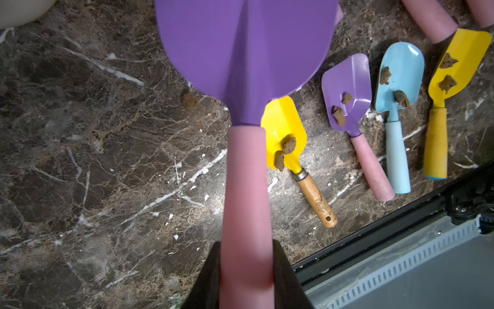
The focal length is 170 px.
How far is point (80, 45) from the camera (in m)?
0.191
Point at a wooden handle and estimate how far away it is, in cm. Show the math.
Pixel: (321, 207)
Endpoints: (303, 178), (334, 226)
Size in pixels = √((334 - 303)² + (226 - 178)²) = 57 px
Real size ≈ 7.8 cm
Distance = focal length × real size / size in pixels = 170 × 7.8 / 57 = 23.3 cm
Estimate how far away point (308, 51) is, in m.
0.073
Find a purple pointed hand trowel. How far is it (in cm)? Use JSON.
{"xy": [347, 78], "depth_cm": 23.1}
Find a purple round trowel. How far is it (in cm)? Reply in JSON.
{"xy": [247, 49], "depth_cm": 7.2}
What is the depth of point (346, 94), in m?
0.237
